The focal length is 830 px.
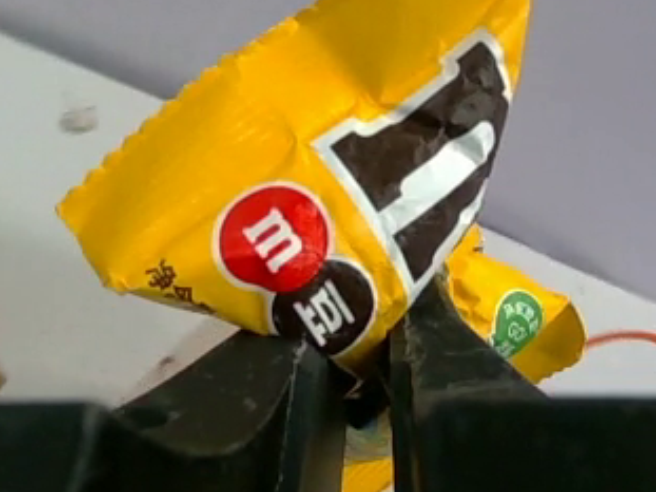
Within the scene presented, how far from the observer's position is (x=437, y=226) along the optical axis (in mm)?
118

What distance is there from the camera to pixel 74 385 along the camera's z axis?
0.569 meters

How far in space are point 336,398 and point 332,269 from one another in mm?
23

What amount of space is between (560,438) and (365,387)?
87 mm

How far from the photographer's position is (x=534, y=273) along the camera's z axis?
82.1 cm

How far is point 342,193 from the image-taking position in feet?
0.355

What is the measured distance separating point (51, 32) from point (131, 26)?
0.221 feet

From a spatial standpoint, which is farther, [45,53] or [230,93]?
[45,53]

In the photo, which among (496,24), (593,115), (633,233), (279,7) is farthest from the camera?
(633,233)

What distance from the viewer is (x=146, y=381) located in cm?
58.3

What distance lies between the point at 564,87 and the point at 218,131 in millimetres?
587

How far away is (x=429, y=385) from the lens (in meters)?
0.087

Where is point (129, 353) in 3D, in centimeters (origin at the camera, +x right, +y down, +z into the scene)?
(-13.6, 7.3, 59.4)

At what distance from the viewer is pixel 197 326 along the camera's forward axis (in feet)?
2.054

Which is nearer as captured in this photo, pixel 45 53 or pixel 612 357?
pixel 45 53

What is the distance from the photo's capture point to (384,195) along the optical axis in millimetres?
111

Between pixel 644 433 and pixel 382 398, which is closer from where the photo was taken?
pixel 644 433

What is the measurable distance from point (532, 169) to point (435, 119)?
64.7 cm

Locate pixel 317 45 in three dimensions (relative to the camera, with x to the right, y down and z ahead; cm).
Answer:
(-0.1, -2.6, 10.8)

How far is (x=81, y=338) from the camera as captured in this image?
1.916ft

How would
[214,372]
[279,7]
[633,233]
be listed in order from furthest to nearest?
[633,233]
[279,7]
[214,372]

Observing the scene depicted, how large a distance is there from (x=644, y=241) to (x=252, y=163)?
2.539 feet

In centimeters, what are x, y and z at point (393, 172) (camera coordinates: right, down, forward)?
(0.9, -1.0, 11.2)
